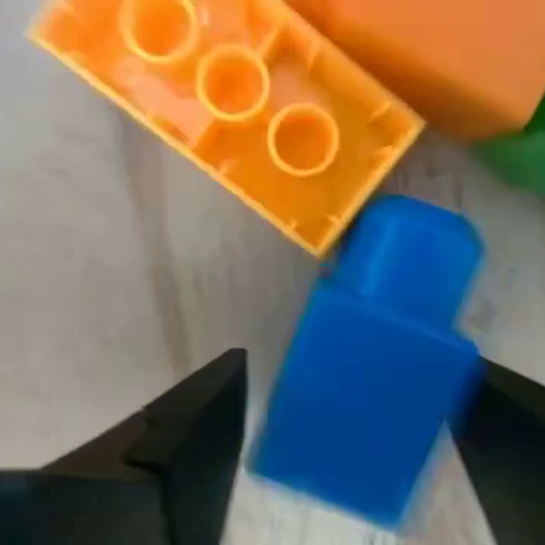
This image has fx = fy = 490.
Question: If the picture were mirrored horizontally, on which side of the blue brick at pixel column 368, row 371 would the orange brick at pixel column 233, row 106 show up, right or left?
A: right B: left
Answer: A

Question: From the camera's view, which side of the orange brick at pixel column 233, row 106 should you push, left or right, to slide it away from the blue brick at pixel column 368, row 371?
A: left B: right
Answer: B

